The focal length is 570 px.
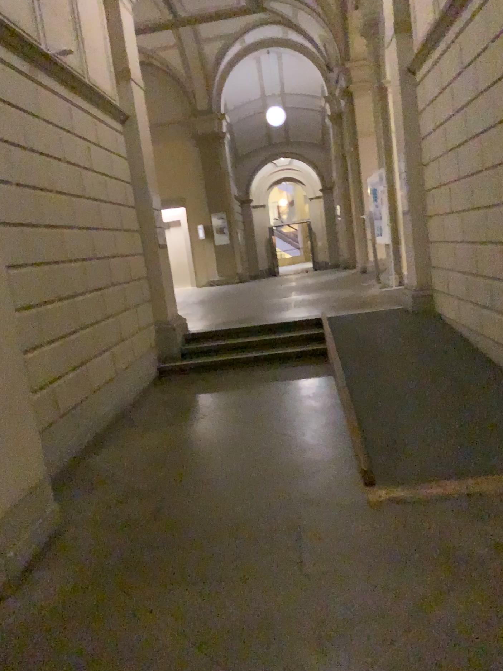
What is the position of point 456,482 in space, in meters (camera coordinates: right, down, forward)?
(1.09, 0.78, 3.04)

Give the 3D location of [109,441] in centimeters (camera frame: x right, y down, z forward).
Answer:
(-112, 84, 452)

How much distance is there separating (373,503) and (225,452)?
1.29 metres

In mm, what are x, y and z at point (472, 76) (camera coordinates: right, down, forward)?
(1709, -2004, 4387)

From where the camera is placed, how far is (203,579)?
2484 mm

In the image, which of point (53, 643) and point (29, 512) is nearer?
point (53, 643)

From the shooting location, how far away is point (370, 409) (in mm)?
4112

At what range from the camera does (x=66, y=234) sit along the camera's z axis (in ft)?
15.0

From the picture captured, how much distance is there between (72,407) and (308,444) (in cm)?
180

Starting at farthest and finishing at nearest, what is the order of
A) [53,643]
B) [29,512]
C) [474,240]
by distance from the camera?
[474,240], [29,512], [53,643]

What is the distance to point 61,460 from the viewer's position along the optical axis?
12.9ft

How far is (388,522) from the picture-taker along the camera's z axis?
2762 mm

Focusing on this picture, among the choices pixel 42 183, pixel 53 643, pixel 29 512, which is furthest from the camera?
pixel 42 183

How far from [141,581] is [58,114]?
12.3 feet

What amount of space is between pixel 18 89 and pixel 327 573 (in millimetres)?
3688

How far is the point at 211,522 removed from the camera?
2.99 meters

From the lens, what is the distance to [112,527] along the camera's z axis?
3.06 meters

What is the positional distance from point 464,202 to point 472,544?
3227 millimetres

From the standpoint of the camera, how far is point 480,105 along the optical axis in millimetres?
4293

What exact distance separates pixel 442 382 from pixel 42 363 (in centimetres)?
297

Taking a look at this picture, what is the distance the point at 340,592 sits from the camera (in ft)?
7.43

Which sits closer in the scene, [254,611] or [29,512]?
[254,611]

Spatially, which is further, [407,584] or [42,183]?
[42,183]
